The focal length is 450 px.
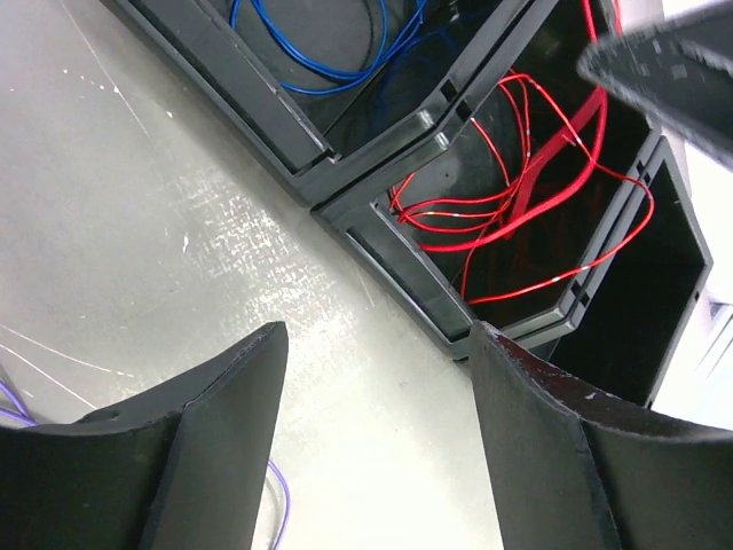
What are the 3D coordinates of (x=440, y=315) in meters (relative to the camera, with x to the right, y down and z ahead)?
(0.036, 0.021, 0.237)

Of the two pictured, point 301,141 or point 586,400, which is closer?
point 586,400

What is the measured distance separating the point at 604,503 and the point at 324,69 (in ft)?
0.702

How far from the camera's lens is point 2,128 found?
16.0 cm

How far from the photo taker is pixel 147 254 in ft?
0.622

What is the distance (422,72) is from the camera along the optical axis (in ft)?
0.639

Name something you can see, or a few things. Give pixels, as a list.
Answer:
- purple strand (286, 501)

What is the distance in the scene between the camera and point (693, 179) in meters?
0.476

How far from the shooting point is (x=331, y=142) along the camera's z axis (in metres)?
0.216

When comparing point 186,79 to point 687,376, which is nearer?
point 186,79

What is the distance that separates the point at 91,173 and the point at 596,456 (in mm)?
195

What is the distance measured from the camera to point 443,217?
10.92 inches

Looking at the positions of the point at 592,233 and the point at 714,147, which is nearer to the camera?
the point at 714,147

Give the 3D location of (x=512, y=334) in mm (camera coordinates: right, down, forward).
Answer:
(74, 31, 236)

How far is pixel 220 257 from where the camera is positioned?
207mm

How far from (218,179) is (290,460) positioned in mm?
147

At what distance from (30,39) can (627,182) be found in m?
0.285

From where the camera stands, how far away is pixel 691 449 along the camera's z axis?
0.044 meters
